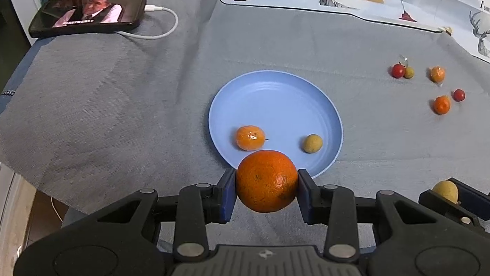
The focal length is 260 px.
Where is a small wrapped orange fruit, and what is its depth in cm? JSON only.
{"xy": [250, 138], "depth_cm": 34.2}
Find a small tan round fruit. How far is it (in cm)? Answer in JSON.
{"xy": [312, 143], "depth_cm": 36.4}
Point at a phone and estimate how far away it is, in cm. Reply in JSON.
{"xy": [88, 12], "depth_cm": 24.3}
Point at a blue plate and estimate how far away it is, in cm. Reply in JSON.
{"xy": [272, 95], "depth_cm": 42.0}
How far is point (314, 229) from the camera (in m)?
0.313
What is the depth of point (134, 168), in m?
0.234
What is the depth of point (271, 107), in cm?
40.7
